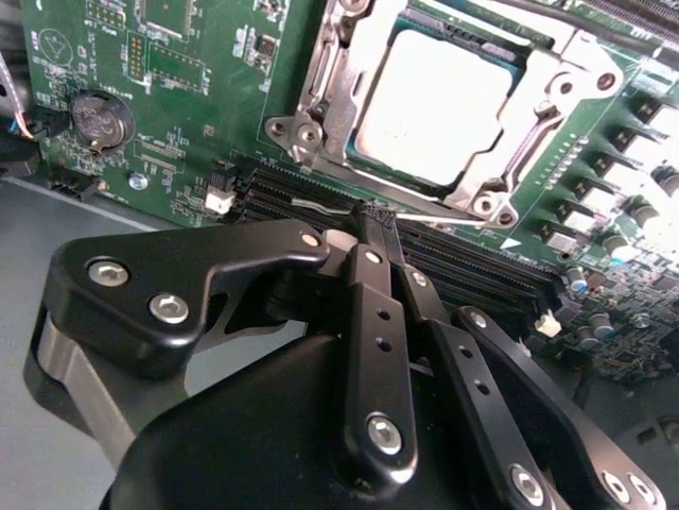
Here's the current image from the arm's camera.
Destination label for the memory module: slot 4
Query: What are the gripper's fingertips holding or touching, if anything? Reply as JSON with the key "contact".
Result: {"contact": "thin metal lever"}
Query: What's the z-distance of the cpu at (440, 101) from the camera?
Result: The cpu at (440, 101) sits about 133 millimeters away.
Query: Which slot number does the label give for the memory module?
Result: Slot 4
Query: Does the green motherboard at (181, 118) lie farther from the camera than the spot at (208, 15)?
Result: yes
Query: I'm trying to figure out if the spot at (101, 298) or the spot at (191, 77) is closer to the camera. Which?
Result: I'd say the spot at (101, 298).
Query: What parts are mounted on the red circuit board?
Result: The circuit board is green, not red, and it carries a processor, memory slots and a coin battery, among other parts.
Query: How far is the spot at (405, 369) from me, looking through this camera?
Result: The camera is 78 millimeters from the spot at (405, 369).
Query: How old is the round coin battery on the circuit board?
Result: The photo can't show how old the battery is.
